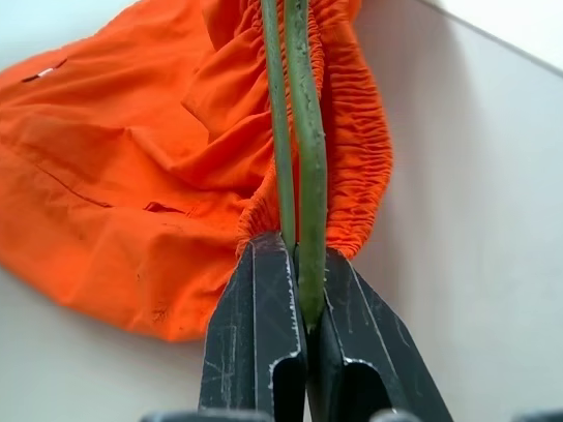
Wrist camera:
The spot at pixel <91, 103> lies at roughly 10 inches from the camera.
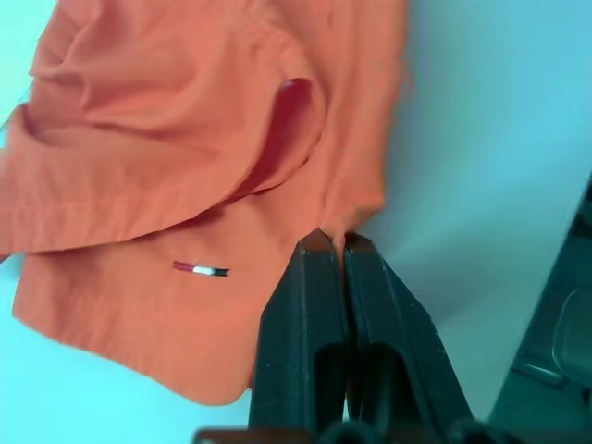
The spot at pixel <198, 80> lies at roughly 6 inches from the camera.
